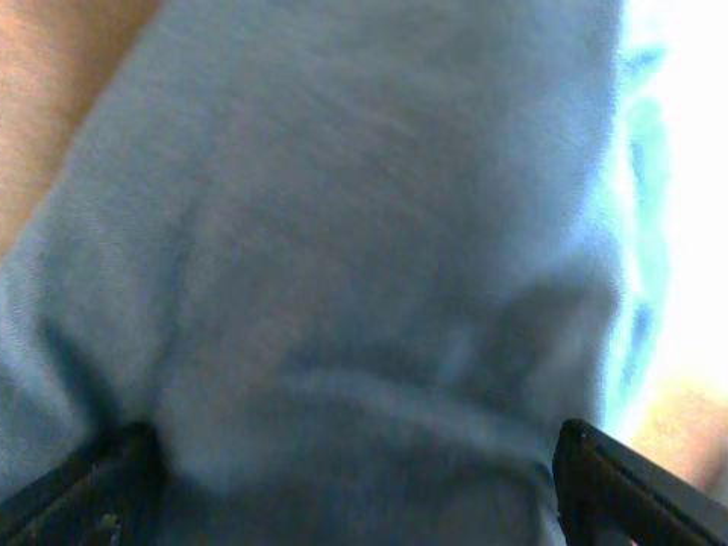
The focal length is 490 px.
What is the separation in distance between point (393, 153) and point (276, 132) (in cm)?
2.7

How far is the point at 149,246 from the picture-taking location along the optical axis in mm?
96

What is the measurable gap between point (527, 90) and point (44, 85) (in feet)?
0.347

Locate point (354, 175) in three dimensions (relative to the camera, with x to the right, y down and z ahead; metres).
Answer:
(-0.002, -0.022, 0.110)

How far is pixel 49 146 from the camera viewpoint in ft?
0.293

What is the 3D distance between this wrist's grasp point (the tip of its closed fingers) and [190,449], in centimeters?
3.1

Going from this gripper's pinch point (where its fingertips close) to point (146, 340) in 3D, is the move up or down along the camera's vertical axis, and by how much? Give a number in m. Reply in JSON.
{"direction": "up", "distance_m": 0.020}

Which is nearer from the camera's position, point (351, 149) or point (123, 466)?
point (123, 466)

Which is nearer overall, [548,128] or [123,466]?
[123,466]

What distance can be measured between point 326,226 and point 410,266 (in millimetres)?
21

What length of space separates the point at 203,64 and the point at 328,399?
0.075 meters

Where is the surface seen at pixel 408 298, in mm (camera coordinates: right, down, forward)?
(10, 6, 113)

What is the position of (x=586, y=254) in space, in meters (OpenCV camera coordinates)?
(0.054, -0.005, 0.122)

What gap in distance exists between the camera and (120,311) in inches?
3.72

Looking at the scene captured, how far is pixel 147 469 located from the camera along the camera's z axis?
0.092 meters

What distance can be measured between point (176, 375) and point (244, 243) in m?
0.030

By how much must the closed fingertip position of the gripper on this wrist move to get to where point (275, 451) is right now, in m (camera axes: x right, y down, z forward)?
(-0.014, 0.004, 0.008)

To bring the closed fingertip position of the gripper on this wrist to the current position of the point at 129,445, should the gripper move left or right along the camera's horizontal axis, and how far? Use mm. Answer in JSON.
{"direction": "left", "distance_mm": 37}

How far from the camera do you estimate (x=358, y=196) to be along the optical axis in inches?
4.34

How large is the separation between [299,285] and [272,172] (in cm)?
2.5

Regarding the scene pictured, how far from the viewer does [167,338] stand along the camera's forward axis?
0.098m

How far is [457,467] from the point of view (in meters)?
0.112

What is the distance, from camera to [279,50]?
10.5 cm

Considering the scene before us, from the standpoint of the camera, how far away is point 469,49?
0.119 m

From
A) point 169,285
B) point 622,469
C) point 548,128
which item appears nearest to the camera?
point 622,469

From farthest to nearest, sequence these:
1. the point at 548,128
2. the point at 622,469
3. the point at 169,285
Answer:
the point at 548,128
the point at 169,285
the point at 622,469
